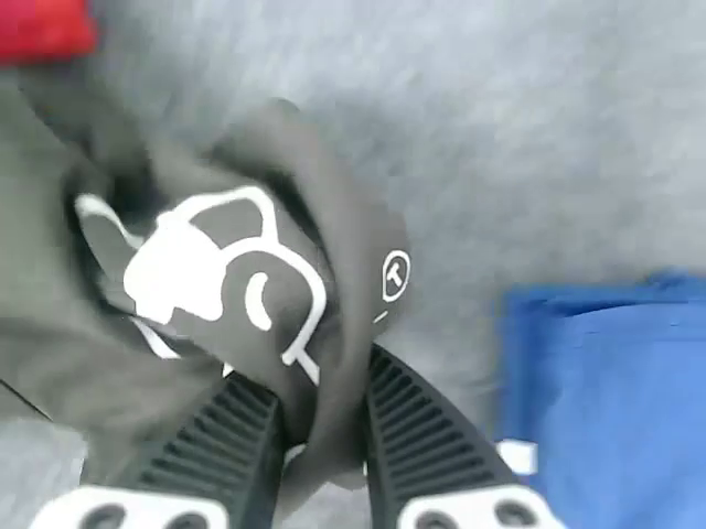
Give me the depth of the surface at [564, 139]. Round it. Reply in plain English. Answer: 24cm or so.
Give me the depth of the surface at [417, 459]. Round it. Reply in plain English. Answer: 9cm or so.
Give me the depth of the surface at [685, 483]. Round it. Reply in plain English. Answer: 25cm or so.
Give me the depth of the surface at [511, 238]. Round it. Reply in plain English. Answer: 24cm or so.
